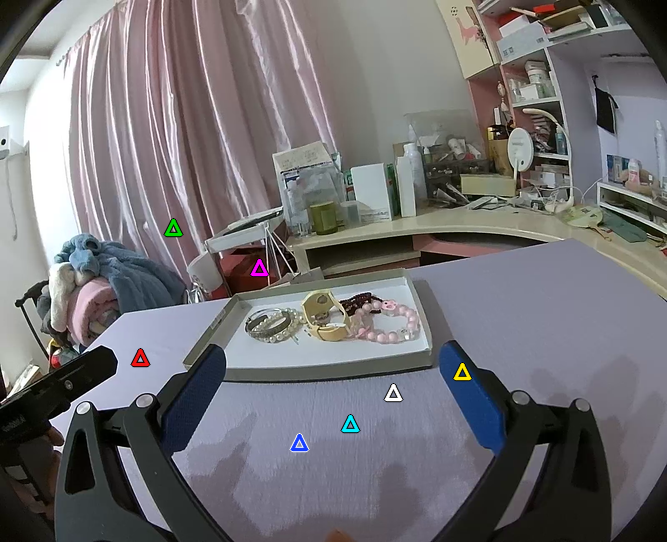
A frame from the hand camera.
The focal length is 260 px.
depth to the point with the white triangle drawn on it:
8.6 inches
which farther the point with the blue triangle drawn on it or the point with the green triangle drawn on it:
the point with the green triangle drawn on it
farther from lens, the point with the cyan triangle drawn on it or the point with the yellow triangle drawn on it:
the point with the cyan triangle drawn on it
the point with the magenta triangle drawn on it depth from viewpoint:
32.8 inches
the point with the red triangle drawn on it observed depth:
13.6 inches
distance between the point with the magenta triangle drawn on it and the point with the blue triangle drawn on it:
27.6 inches
